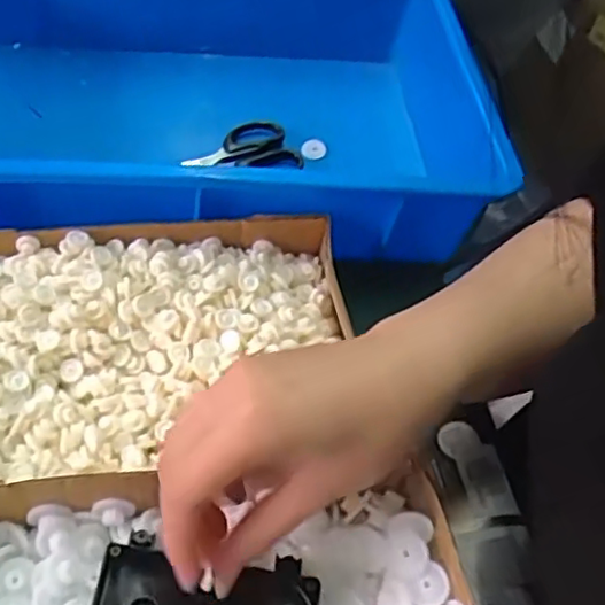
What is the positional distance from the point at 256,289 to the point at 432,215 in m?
0.125

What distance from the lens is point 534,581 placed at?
392 mm

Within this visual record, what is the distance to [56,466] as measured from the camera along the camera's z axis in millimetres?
362

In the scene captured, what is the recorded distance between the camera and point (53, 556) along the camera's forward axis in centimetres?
33.9

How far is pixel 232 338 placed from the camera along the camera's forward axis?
41.8 cm

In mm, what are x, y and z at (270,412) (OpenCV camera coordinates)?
(-14, 44, 286)

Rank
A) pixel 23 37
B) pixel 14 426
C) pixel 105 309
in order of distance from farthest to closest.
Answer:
1. pixel 23 37
2. pixel 105 309
3. pixel 14 426

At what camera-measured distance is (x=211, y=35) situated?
60.7cm

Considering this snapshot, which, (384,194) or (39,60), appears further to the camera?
(39,60)

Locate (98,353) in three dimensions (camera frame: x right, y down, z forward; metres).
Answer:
(-0.119, 0.029, 0.403)

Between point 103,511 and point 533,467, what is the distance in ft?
0.832

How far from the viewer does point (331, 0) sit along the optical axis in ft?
1.950

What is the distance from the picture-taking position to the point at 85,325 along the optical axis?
16.01 inches

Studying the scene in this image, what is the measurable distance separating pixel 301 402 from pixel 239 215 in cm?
18.8

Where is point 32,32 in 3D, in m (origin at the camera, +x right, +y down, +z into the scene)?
(-0.231, -0.231, 0.571)

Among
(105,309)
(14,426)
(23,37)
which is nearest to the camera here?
(14,426)

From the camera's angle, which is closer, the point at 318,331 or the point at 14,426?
the point at 14,426

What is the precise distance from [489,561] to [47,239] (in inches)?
12.22

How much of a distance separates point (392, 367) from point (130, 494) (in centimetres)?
14.8

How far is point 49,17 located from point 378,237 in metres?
0.338

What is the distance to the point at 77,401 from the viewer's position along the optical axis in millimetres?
393

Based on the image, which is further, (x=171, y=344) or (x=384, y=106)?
(x=384, y=106)

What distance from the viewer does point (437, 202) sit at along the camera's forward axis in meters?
0.457
